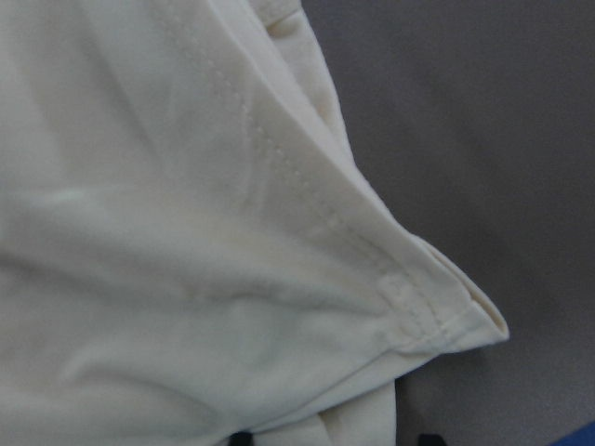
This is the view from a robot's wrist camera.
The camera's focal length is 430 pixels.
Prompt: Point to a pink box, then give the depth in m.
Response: I can't spot any pink box.

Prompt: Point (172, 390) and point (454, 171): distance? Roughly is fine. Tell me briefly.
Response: Straight line: 0.12 meters.

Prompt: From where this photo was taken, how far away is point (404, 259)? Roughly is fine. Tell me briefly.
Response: The camera is 0.14 meters from point (404, 259).

